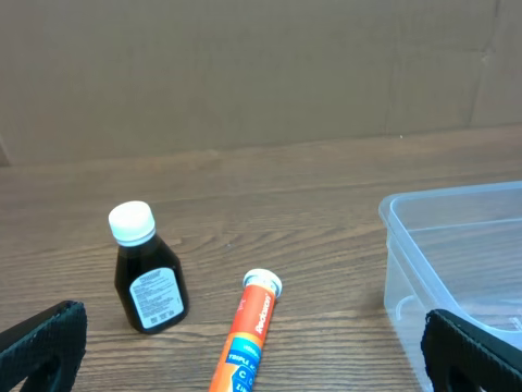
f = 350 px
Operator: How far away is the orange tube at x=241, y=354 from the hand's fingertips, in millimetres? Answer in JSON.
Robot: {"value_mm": 163}
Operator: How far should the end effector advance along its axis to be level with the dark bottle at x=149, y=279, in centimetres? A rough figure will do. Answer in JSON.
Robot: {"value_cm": 14}
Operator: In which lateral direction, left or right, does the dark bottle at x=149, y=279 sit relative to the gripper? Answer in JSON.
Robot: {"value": "left"}
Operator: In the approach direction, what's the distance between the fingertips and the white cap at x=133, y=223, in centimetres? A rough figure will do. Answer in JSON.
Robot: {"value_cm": 15}
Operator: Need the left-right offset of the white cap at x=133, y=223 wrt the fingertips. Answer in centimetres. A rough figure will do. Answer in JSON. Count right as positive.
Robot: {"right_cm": -9}
